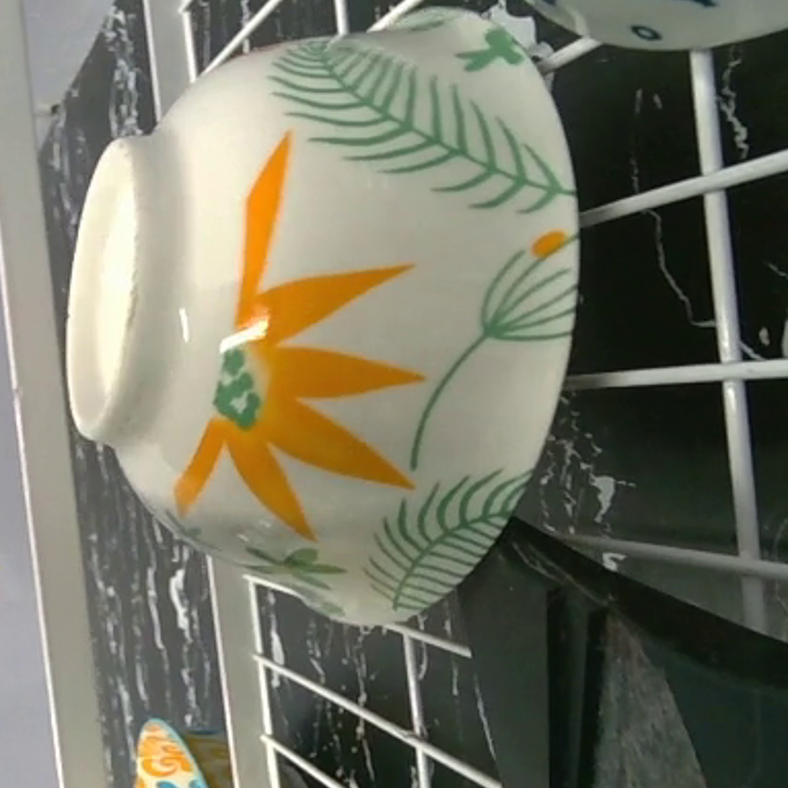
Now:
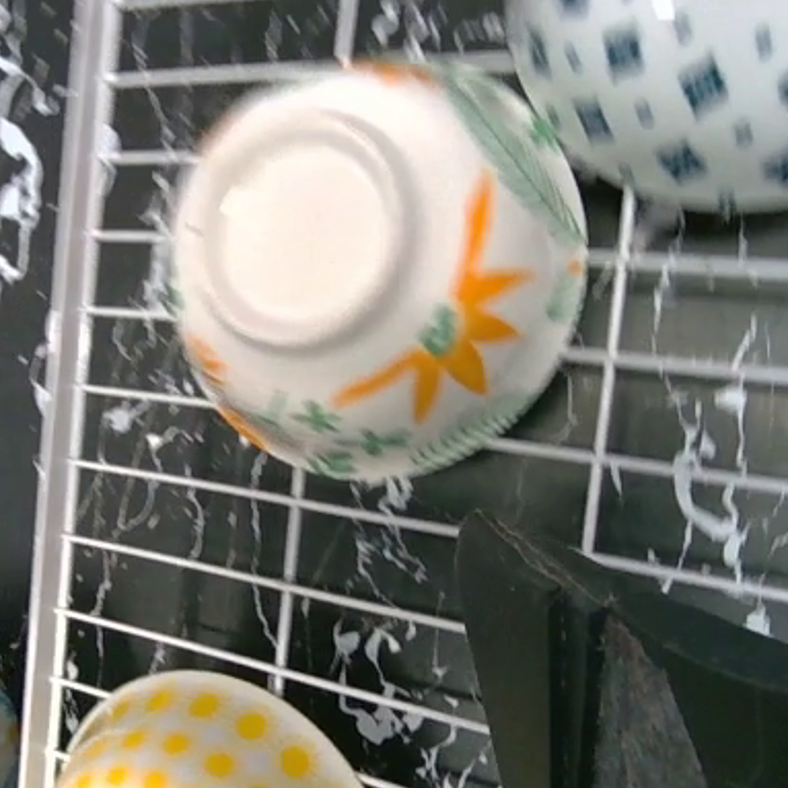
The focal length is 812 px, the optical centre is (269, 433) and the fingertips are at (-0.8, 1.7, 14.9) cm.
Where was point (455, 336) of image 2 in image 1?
[261, 394]
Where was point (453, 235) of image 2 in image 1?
[229, 246]
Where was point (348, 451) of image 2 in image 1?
[295, 582]
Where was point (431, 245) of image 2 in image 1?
[198, 268]
